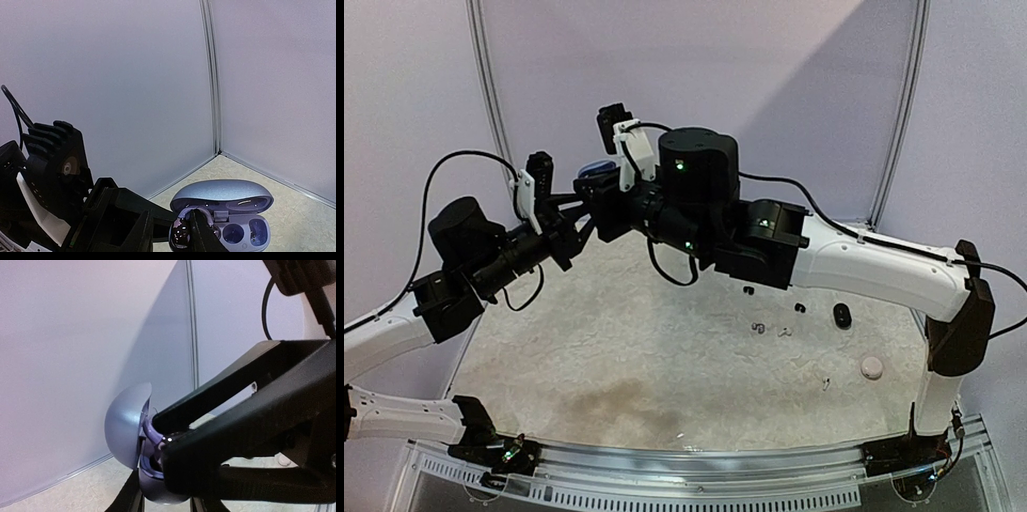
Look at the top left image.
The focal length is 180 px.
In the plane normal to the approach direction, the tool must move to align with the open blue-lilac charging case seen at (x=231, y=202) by 1.4 in right and 0.3 in up.
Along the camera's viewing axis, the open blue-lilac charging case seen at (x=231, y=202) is 3.7 in out.
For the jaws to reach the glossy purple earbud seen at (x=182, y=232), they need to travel 0.2 in right, 0.0 in down and 0.4 in back.
